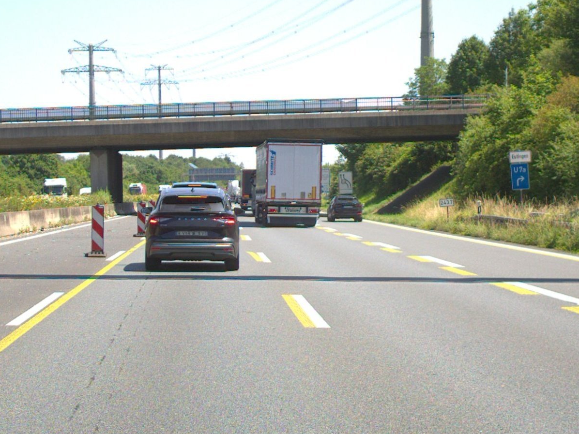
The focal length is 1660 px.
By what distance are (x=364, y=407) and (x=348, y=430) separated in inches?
44.0

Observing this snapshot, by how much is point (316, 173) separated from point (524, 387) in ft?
204

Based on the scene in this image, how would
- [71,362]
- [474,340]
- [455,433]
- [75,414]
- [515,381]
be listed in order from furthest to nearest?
1. [474,340]
2. [71,362]
3. [515,381]
4. [75,414]
5. [455,433]

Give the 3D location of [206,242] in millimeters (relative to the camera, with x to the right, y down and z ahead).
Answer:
(-1543, 462, 30828)

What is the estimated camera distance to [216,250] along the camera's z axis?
1215 inches

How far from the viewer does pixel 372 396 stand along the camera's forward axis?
12481mm

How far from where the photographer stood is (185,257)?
31.1 m

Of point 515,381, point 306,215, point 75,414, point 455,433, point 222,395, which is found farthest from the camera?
point 306,215

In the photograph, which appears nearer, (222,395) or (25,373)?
(222,395)

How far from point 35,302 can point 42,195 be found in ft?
139

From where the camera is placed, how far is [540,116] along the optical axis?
77.3 metres

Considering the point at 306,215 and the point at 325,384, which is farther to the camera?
the point at 306,215

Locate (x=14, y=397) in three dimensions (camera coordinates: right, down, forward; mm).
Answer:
(-2036, 1334, 12229)

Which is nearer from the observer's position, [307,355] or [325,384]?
[325,384]

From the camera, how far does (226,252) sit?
3100 centimetres

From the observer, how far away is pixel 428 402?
12.0 metres

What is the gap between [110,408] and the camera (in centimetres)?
1158

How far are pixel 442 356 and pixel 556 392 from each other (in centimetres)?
271

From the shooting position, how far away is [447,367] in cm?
1448

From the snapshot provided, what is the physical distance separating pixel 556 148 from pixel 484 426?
60.8 meters

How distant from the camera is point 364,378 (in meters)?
13.7

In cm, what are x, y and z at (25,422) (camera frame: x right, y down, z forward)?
(-174, 135, 1090)

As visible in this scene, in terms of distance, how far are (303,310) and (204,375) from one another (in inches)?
296
